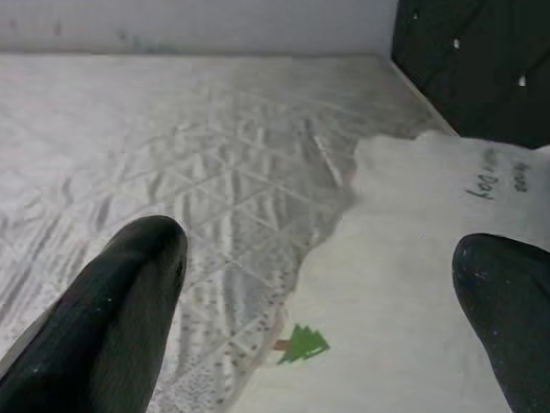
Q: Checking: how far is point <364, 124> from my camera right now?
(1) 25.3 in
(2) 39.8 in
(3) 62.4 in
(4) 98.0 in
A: 2
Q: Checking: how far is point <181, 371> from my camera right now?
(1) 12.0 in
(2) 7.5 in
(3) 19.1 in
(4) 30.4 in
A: 3
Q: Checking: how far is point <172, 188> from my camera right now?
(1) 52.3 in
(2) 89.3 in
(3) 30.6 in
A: 3
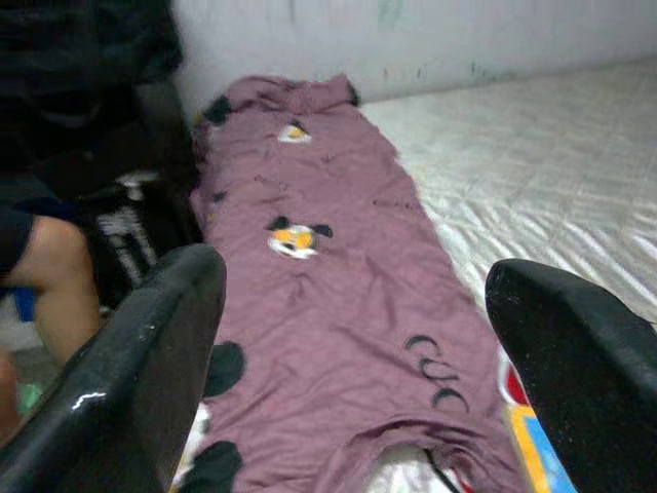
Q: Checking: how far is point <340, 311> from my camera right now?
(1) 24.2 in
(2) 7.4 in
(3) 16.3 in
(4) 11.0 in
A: 1
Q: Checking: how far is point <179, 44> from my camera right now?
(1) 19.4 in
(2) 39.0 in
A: 2
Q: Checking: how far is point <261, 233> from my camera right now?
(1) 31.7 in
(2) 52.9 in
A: 1
